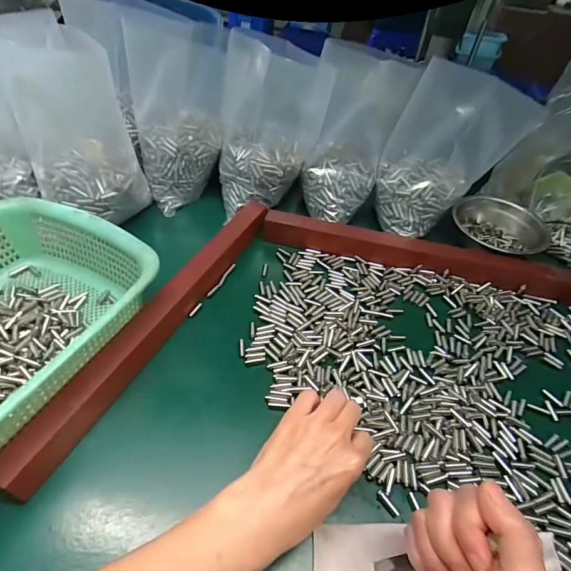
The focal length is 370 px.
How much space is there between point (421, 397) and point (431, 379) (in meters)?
0.03

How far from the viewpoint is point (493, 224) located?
1.817 feet

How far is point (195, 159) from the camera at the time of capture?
0.51 meters

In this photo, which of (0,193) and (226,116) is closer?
(0,193)

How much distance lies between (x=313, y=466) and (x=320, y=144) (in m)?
0.39

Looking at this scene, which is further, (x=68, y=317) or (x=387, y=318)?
(x=387, y=318)

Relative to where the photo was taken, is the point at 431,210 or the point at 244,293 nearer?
the point at 244,293

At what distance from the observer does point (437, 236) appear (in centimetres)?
53.2

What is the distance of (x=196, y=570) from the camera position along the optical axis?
0.703ft

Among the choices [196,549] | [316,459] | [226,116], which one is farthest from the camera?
[226,116]

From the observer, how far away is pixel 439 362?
15.51 inches

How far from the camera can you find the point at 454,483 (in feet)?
1.00

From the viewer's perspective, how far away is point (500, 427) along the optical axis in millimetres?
343

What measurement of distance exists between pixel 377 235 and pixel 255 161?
0.645 ft

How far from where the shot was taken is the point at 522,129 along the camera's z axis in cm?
46.9

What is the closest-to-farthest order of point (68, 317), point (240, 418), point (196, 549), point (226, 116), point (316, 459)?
point (196, 549) < point (316, 459) < point (240, 418) < point (68, 317) < point (226, 116)

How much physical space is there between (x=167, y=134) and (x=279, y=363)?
0.35 metres

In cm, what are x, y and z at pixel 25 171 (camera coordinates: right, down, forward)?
(-32.6, -14.3, 46.3)

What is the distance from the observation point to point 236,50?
0.48m

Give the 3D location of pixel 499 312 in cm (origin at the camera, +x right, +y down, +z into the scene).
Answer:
(25.4, 3.2, 43.9)

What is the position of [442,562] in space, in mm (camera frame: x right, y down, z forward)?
(91, 161, 214)

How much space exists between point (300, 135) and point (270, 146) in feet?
0.15

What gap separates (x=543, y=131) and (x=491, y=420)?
377 millimetres
